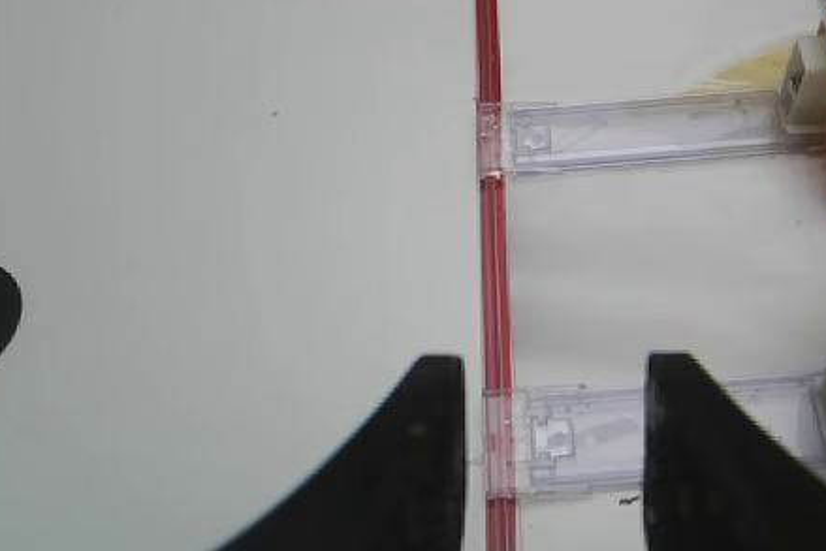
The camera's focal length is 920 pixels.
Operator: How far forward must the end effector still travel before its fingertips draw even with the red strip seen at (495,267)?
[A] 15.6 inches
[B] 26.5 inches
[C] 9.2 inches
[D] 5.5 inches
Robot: [C] 9.2 inches
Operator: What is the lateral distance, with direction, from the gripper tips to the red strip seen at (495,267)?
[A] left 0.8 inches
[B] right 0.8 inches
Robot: [A] left 0.8 inches
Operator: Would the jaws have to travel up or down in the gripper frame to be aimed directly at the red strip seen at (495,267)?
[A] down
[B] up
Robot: [A] down
